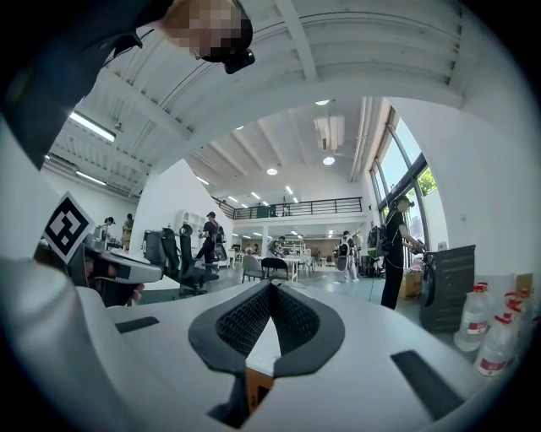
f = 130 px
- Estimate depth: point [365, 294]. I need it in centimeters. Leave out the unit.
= 201.5
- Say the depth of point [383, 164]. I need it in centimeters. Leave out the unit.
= 359.6
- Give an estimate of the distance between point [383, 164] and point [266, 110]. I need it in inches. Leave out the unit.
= 191.2
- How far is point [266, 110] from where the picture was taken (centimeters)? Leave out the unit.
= 114.7
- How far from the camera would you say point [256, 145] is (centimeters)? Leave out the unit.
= 585.6
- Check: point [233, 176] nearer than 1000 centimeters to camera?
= yes
